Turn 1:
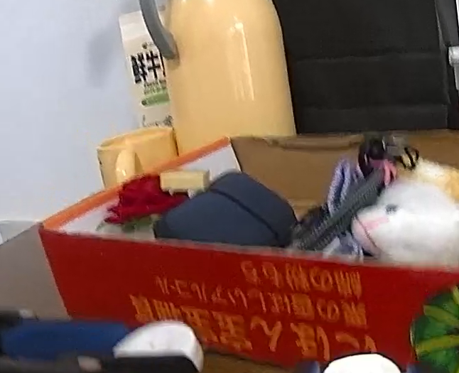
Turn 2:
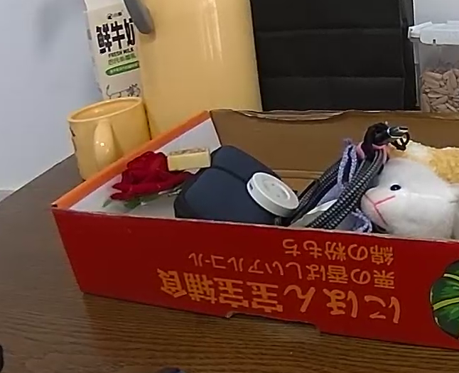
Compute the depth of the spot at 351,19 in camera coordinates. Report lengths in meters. ~0.617 m
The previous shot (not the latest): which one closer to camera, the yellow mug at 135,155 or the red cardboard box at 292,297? the red cardboard box
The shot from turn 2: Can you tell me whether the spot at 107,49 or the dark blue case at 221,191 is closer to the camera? the dark blue case at 221,191
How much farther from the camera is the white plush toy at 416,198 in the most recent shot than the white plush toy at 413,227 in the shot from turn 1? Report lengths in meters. 0.050 m
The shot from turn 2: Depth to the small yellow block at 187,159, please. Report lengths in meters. ~0.392 m
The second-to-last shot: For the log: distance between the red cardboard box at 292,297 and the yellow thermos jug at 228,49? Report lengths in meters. ~0.377 m
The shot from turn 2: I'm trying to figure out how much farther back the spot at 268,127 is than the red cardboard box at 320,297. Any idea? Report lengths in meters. ~0.233 m
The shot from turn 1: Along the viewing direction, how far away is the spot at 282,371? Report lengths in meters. ~0.254 m
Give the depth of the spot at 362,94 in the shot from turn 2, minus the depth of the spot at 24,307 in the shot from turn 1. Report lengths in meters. 0.234 m
